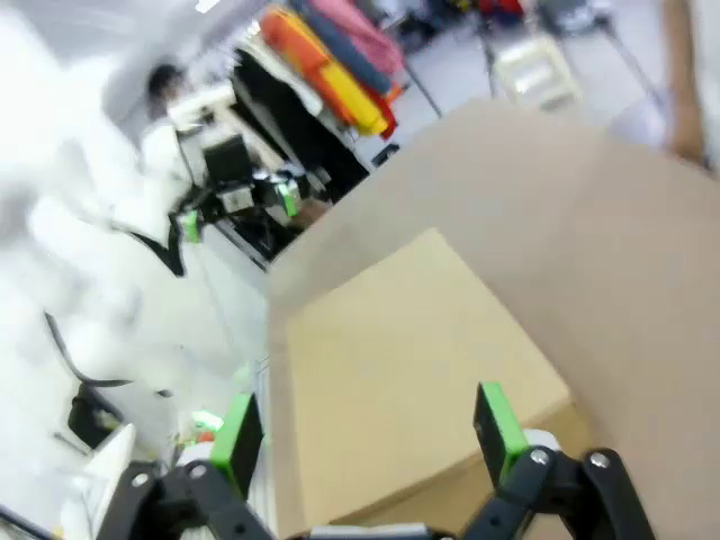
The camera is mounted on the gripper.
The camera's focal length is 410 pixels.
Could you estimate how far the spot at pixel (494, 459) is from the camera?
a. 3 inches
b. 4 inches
b. 4 inches
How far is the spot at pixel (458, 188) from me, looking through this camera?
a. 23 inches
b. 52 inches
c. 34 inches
a. 23 inches
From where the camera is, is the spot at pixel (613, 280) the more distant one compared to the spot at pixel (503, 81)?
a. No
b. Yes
a. No
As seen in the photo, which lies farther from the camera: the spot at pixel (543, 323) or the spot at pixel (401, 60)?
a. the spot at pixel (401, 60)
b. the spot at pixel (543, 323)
a. the spot at pixel (401, 60)
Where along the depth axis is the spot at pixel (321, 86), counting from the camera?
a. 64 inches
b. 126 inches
a. 64 inches
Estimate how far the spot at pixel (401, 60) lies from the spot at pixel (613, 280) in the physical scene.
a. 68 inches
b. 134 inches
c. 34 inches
a. 68 inches
